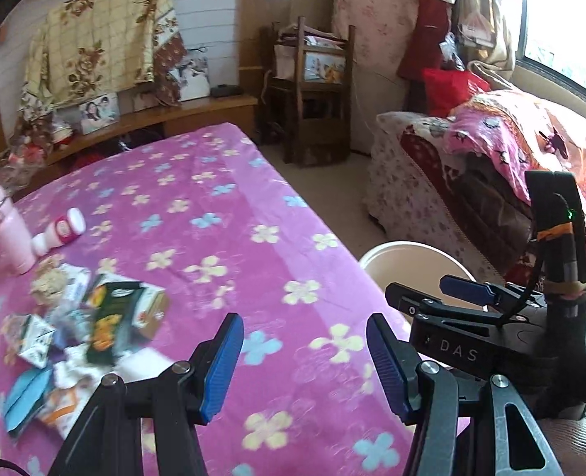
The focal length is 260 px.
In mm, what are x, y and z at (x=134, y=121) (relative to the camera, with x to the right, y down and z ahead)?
(-887, -662, 1112)

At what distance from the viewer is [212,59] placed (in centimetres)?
129.9

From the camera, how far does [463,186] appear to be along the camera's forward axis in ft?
1.83

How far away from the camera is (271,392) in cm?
19.1

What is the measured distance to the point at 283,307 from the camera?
261 millimetres

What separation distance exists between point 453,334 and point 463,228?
2.058 ft

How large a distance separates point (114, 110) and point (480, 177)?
1757 millimetres

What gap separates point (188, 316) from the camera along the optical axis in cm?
24.5

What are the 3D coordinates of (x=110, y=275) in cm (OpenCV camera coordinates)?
(-21.7, 4.1, 24.5)

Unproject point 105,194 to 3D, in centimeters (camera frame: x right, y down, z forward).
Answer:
(-40.1, -9.9, 43.4)

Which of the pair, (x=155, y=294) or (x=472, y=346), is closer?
(x=472, y=346)

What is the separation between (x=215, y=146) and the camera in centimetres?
59.7

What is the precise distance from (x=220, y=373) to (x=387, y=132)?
3.066ft

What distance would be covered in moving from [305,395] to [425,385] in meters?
0.16

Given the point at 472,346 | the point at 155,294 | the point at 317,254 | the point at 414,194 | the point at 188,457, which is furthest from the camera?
the point at 414,194

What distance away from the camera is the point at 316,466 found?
5.52 inches

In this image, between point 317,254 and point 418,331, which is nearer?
point 418,331

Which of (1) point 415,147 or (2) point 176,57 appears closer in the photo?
(1) point 415,147

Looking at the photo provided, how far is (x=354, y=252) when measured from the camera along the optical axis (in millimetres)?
968

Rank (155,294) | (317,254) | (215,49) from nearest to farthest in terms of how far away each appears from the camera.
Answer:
(155,294), (317,254), (215,49)

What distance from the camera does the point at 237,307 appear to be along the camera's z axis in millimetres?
258

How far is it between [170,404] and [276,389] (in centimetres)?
16.4

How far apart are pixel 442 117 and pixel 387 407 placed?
101.3 cm
